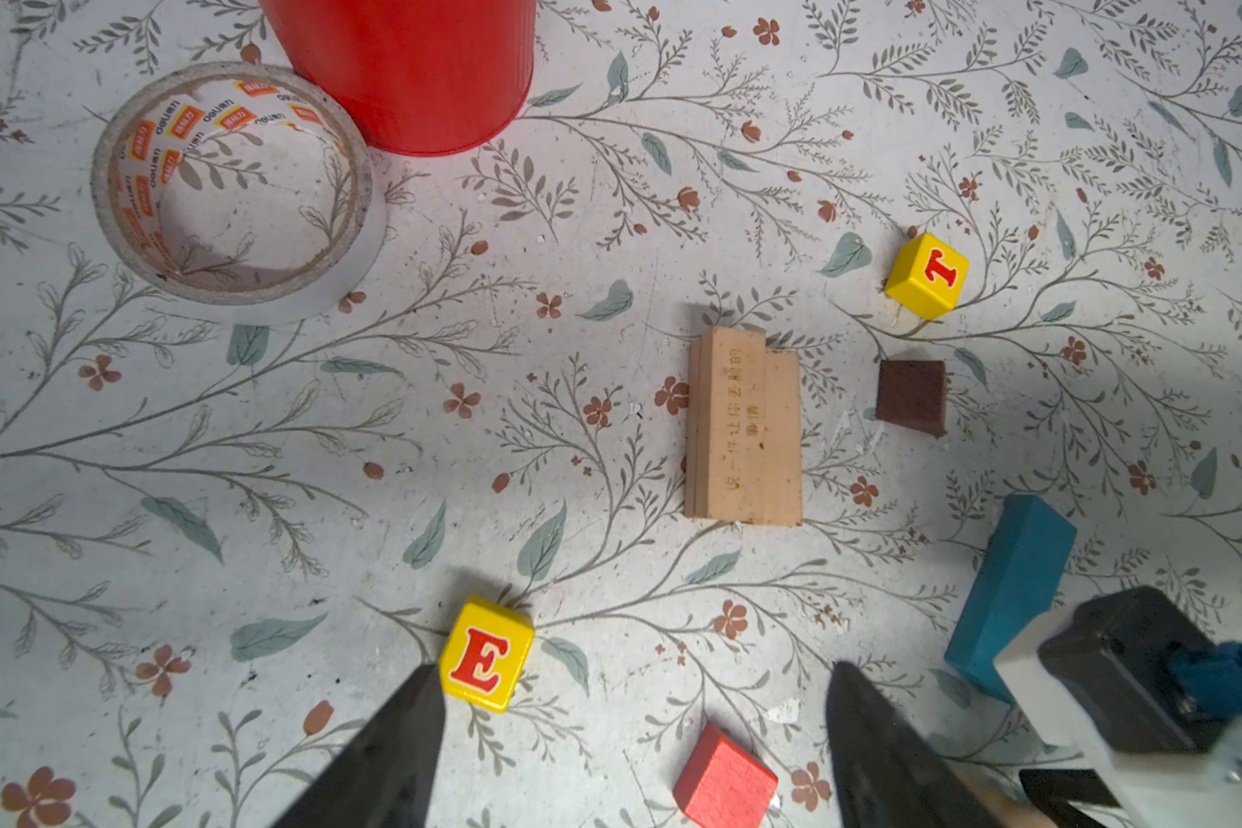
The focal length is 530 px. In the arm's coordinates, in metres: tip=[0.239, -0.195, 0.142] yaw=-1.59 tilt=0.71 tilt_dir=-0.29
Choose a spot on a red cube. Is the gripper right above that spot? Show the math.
Red cube: at (724, 790)
Spot straight below the gripper: (555, 594)
Gap right in the picture ≈ 0.066 m
Gap up in the picture ≈ -0.070 m
Picture right, in the arm's axes = (cos(yaw), sin(yaw)) = (cos(-1.59), sin(-1.59)) = (-0.019, -1.000)
Picture up, in the arm's axes = (-sin(yaw), cos(yaw)) = (1.000, -0.019)
Move = gap right × picture right + gap up × picture up = 0.066 × (-0.019, -1.000) + (-0.070) × (1.000, -0.019) = (-0.071, -0.065) m
Target = tip + move = (0.239, -0.195) + (-0.071, -0.065) = (0.168, -0.260) m
Distance to move = √((-0.071)² + (-0.065)²) = 0.096 m
Lined up (within 0.02 m)? 0.096 ≥ 0.02, so no
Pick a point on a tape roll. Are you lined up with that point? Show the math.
Tape roll: at (242, 212)
Spot straight below the gripper: (555, 594)
Gap right in the picture ≈ -0.131 m
Gap up in the picture ≈ 0.144 m
Picture right, in the arm's axes = (cos(yaw), sin(yaw)) = (cos(-1.59), sin(-1.59)) = (-0.019, -1.000)
Picture up, in the arm's axes = (-sin(yaw), cos(yaw)) = (1.000, -0.019)
Move = gap right × picture right + gap up × picture up = -0.131 × (-0.019, -1.000) + 0.144 × (1.000, -0.019) = (0.146, 0.128) m
Target = tip + move = (0.239, -0.195) + (0.146, 0.128) = (0.385, -0.067) m
Distance to move = √(0.146² + 0.128²) = 0.194 m
Lined up (within 0.02 m)? 0.194 ≥ 0.02, so no
